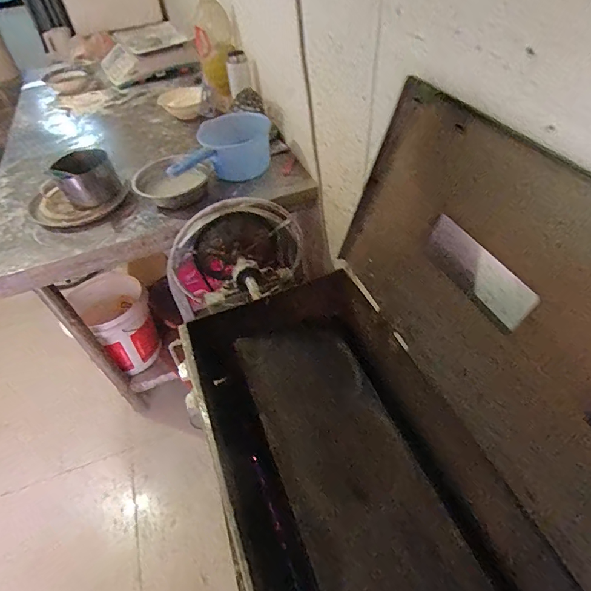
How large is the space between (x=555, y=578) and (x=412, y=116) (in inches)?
21.05

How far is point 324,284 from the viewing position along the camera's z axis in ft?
2.217

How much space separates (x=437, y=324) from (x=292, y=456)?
260mm

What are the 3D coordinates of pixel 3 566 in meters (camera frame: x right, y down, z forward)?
(-0.871, 0.808, 1.183)

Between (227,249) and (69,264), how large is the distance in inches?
14.02

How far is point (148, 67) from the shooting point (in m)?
1.625

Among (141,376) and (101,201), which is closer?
(101,201)

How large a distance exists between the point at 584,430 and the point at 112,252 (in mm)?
908

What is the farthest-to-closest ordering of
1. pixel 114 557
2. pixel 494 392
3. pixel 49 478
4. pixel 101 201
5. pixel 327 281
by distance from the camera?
pixel 49 478 → pixel 114 557 → pixel 101 201 → pixel 327 281 → pixel 494 392

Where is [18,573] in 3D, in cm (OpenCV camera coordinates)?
(-80.5, 80.9, 115.4)

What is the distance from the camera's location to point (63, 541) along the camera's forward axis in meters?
1.210

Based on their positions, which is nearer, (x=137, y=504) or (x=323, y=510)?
(x=323, y=510)

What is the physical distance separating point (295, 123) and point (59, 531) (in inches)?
55.70

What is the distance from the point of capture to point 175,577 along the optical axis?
111.2 centimetres

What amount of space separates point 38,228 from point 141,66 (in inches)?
38.99

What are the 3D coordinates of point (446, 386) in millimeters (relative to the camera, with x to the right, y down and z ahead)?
(190, 114, 500)

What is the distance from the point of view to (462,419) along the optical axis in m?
0.482

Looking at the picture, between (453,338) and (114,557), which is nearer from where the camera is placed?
(453,338)

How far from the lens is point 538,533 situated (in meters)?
0.405

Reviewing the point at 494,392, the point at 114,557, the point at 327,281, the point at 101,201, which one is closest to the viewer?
the point at 494,392

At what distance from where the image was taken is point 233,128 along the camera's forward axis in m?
1.000

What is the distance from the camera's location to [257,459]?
67.9 centimetres

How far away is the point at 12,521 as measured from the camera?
4.193ft
